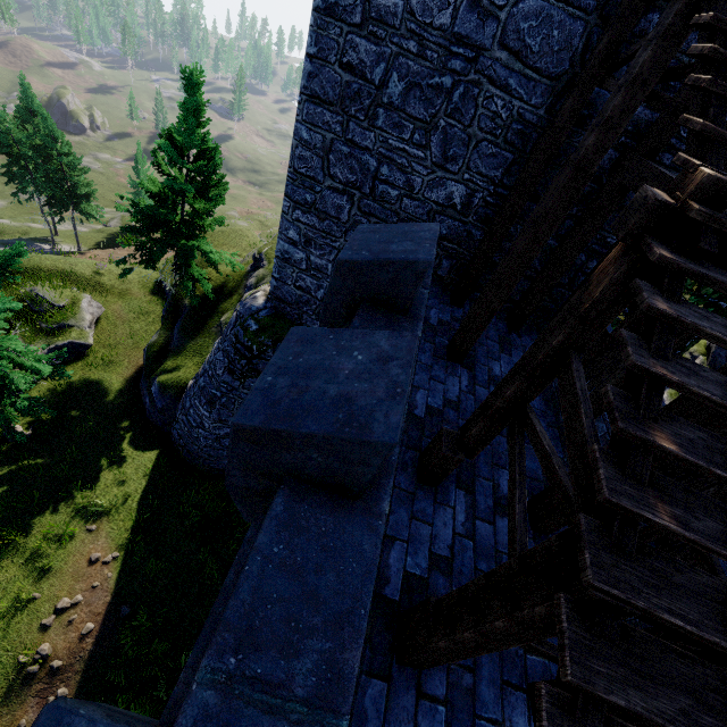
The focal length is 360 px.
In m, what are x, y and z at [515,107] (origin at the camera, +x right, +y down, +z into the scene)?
(2.63, -4.43, 6.29)

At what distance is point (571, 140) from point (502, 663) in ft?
25.4

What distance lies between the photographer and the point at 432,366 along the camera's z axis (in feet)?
21.4

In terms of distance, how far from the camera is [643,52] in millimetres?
3746

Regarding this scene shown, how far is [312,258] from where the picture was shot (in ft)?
30.6

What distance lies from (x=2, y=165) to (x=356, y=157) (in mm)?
40563

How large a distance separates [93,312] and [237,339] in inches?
492

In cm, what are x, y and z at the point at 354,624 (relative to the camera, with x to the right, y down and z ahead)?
(-6, 186, 259)

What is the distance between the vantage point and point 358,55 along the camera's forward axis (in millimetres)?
6516

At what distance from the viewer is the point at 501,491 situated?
5.09 m

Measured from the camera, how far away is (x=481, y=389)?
649 cm

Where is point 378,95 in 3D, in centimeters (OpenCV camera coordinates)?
(29, -500, 679)

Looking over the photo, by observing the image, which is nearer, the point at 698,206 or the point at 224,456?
the point at 698,206

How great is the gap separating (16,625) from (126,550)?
2749 mm

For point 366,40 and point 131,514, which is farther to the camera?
point 131,514

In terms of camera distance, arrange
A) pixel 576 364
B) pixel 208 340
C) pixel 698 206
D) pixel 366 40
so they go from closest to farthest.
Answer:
pixel 698 206
pixel 576 364
pixel 366 40
pixel 208 340

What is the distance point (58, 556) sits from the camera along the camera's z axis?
11.0 m

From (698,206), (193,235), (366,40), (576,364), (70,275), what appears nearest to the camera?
(698,206)

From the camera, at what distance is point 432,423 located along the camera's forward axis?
5586 mm

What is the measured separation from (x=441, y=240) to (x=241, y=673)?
7.84 metres

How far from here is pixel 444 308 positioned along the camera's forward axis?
26.3ft

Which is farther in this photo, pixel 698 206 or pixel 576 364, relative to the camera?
pixel 576 364

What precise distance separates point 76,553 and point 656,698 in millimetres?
14630
